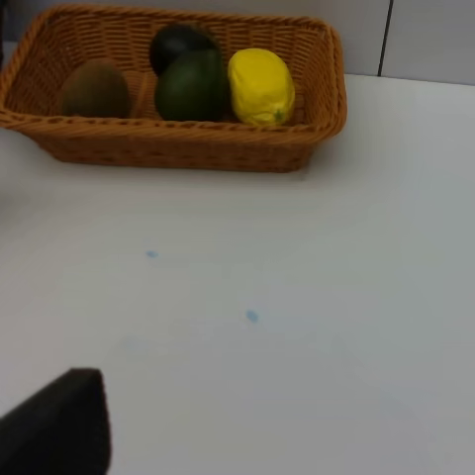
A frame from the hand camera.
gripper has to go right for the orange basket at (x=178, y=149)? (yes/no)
No.
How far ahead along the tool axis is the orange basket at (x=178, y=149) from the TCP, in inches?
16.4
